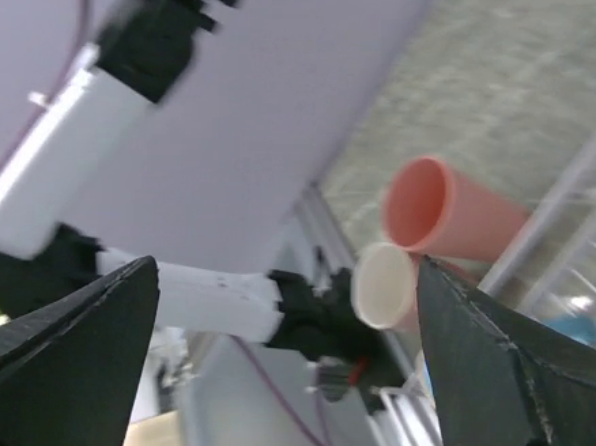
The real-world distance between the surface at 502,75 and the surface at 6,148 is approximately sixty-three centimetres.
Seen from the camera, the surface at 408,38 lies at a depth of seventy-six centimetres.
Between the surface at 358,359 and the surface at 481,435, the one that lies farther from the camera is the surface at 358,359.
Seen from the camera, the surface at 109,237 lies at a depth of eighty-five centimetres.
